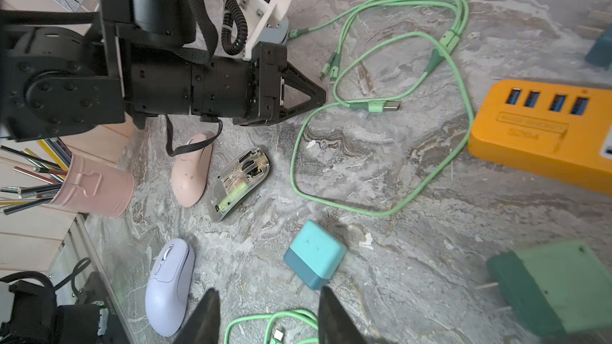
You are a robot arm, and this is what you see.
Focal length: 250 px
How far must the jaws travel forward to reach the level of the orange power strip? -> approximately 90 millimetres
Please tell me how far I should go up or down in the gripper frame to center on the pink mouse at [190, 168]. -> down by 84 millimetres
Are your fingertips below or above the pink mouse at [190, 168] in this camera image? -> below
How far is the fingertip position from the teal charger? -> approximately 136 millimetres
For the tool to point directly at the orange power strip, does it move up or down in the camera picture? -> up
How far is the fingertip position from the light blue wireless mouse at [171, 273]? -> approximately 265 millimetres
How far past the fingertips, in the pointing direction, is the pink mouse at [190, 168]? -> approximately 259 millimetres
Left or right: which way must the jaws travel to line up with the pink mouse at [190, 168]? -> left
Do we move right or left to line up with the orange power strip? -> right
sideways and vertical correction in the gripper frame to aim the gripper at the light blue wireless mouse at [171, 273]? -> left by 128 millimetres, down by 171 millimetres
